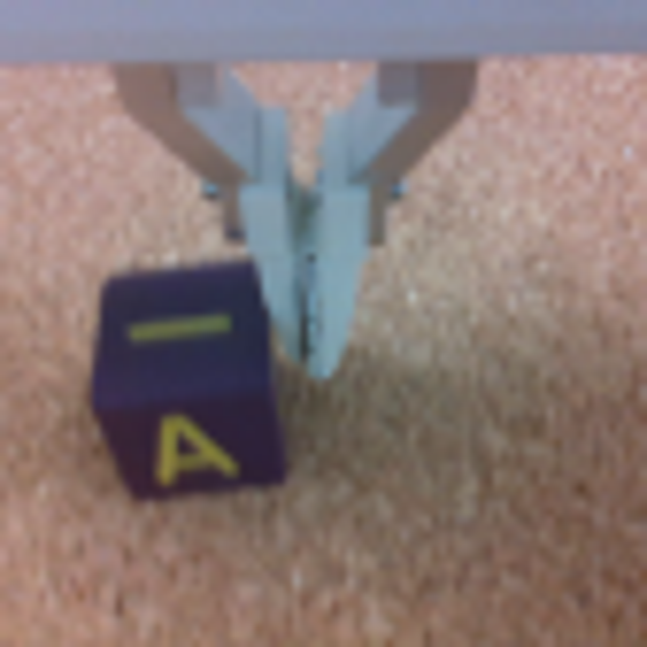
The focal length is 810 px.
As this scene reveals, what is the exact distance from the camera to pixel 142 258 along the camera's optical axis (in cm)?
22.5

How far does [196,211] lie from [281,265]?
0.036m

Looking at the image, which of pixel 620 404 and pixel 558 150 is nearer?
pixel 620 404

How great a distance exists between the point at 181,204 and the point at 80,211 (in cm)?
2.9

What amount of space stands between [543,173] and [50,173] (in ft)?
0.489

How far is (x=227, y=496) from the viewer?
0.574 feet

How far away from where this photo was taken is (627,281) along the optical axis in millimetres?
209

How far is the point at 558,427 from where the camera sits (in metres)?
0.182

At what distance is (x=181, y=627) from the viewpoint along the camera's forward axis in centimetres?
15.7

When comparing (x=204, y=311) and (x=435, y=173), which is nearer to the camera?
(x=204, y=311)

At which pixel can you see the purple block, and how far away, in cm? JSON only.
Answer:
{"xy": [188, 388], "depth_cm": 15.2}

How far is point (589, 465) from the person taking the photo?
6.89 inches

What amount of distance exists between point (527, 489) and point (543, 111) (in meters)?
0.136

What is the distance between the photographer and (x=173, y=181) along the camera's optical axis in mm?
245

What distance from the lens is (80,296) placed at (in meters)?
0.216

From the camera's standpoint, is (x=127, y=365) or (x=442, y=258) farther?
(x=442, y=258)

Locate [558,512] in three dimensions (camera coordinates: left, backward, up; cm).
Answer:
(-4.7, -16.8, -3.9)

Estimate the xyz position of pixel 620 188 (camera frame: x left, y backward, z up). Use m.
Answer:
(-0.082, -0.232, 0.039)
